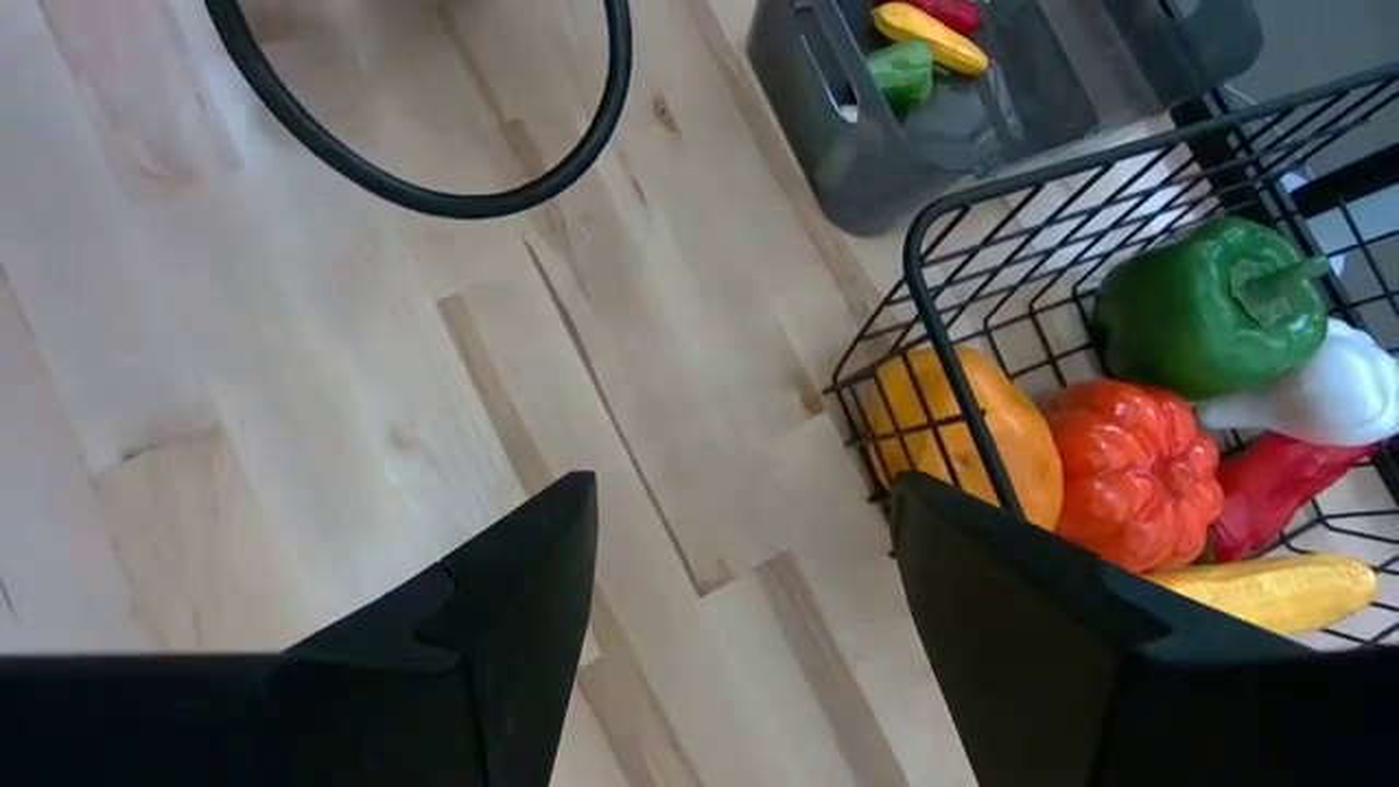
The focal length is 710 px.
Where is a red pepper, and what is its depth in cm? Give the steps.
Location: (1284, 468)
Edges: (1248, 448), (1300, 507)
Apparent size = √((1300 - 1248)² + (507 - 448)²) = 79 px
True size ≈ 3.4 cm
Distance from the camera = focal length · true size / apparent size = 710 · 3.4 / 79 = 30.6 cm
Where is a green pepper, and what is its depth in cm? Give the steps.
Location: (1212, 307)
Edges: (1181, 238), (1249, 385)
Apparent size = √((1249 - 1181)² + (385 - 238)²) = 162 px
True size ≈ 6.6 cm
Distance from the camera = focal length · true size / apparent size = 710 · 6.6 / 162 = 28.9 cm
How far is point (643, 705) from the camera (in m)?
0.28
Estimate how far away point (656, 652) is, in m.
0.28
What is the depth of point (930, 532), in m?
0.09
